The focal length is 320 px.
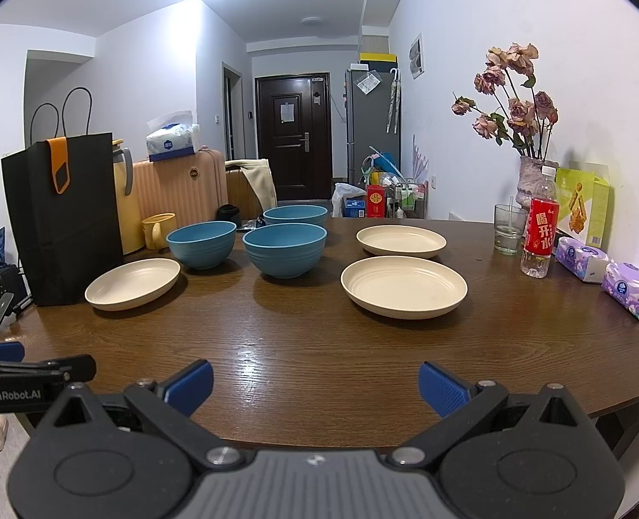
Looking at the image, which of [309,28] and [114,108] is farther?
[309,28]

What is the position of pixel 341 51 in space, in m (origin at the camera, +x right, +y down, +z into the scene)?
(0.354, -3.417, 4.323)

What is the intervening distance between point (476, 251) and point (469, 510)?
0.729 meters

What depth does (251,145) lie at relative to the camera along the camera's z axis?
15.704 feet

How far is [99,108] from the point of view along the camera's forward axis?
2.584 meters

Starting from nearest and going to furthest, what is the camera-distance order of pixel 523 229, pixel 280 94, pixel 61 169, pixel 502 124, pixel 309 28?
1. pixel 61 169
2. pixel 523 229
3. pixel 502 124
4. pixel 309 28
5. pixel 280 94

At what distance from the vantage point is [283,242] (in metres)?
0.628

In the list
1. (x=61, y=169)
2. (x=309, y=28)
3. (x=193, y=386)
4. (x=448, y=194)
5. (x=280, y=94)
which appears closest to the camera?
(x=193, y=386)

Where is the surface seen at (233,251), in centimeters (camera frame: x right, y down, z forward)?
(-19.6, -1.9, 70.5)

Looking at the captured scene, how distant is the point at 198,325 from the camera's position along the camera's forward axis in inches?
16.54

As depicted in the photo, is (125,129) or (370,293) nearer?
(370,293)

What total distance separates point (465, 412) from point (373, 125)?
11.390ft

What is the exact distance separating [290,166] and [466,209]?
13.166ft

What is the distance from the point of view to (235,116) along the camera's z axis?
13.737ft

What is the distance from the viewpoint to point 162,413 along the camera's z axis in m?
0.064

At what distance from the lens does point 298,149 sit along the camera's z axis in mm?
5012

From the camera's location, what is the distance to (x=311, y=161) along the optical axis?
5074 millimetres

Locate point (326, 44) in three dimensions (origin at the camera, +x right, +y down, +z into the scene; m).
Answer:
(0.119, -3.400, 4.130)

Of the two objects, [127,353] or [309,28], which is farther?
[309,28]

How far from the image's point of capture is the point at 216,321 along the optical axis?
1.405ft

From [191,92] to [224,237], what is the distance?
2806 millimetres

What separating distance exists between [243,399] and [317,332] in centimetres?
14.2

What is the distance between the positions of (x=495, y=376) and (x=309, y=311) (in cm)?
26.9
